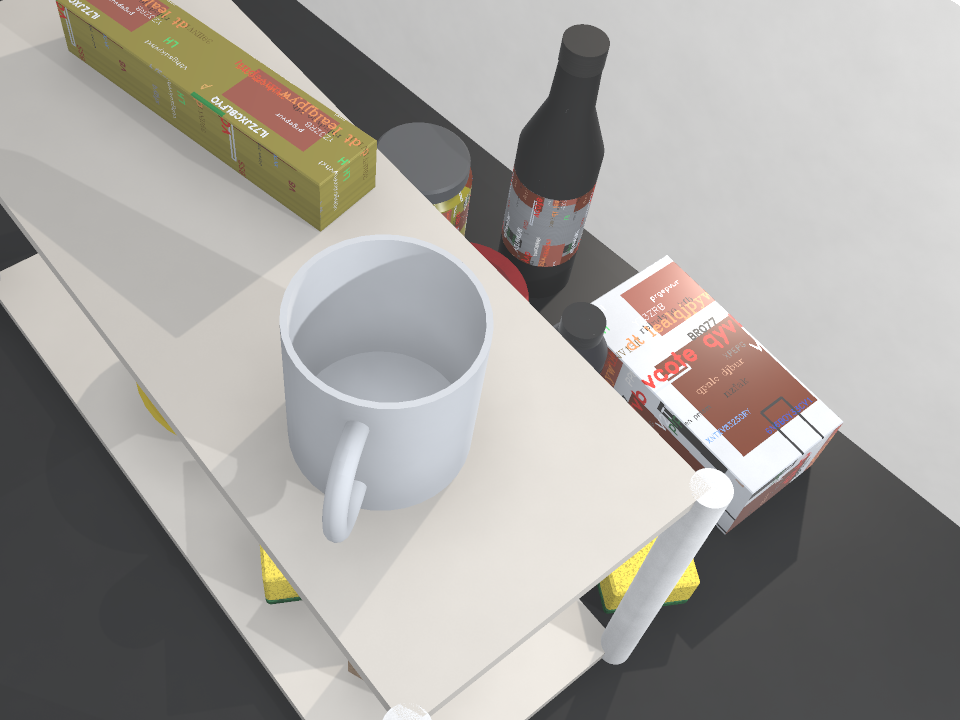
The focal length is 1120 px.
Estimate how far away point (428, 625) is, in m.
0.485
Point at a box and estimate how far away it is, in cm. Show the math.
Position in the image: (226, 103)
Edges: (186, 134), (245, 52)
Span in the image = sqrt((245 - 186)^2 + (134 - 52)^2) = 101 px
True span: about 5.5 cm
Distance from the camera = focal length * true span / span in the image = 1120 * 5.5 / 101 = 61.0 cm
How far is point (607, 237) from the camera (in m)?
1.323
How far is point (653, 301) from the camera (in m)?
0.805
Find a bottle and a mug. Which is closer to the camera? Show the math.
Bottle: pixel (557, 167), depth: about 75.8 cm
Mug: pixel (382, 351), depth: about 55.5 cm
Depths: 55.5 < 75.8
Closer to the camera: mug
